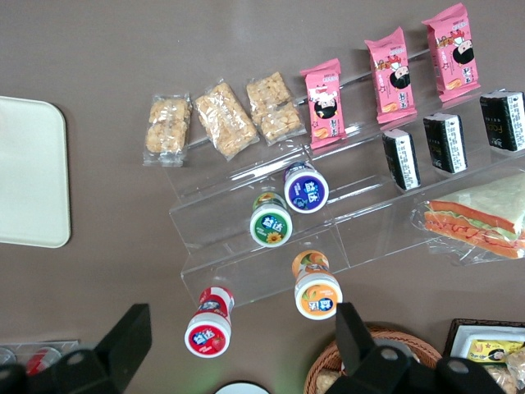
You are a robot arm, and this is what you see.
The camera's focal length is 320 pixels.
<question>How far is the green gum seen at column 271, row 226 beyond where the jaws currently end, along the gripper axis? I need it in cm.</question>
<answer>25.3</answer>
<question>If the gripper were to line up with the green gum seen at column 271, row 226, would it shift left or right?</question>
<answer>right</answer>
